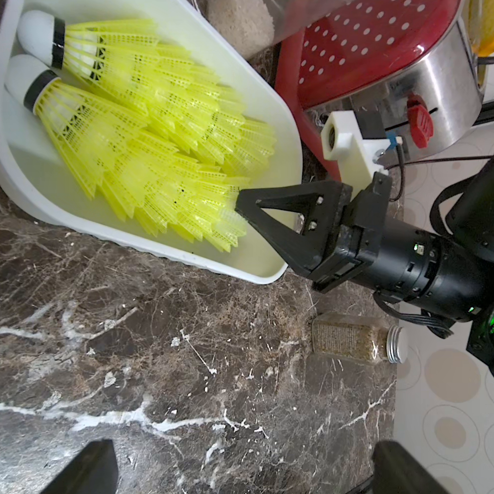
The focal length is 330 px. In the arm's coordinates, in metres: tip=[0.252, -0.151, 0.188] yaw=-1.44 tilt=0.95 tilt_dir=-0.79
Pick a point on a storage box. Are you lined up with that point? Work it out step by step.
Storage box: pixel (19, 172)
Where the gripper would land if lowered vertically: (36, 360)
Error right in the picture ~ -0.029 m
Error up in the picture ~ 0.095 m
Picture right, in the arm's axes = (cos(yaw), sin(yaw)) = (cos(-1.44), sin(-1.44)) = (0.130, -0.991)
Picture up, in the arm's axes = (-sin(yaw), cos(yaw)) = (0.991, 0.130)
Move = error right * picture right + error up * picture up = -0.029 * (0.130, -0.991) + 0.095 * (0.991, 0.130) = (0.090, 0.041) m
New position = tip + move = (0.252, -0.151) + (0.090, 0.041) = (0.342, -0.110) m
Length of the move = sqrt(0.090**2 + 0.041**2) = 0.099 m
Lined up (within 0.02 m)? 0.099 >= 0.02, so no
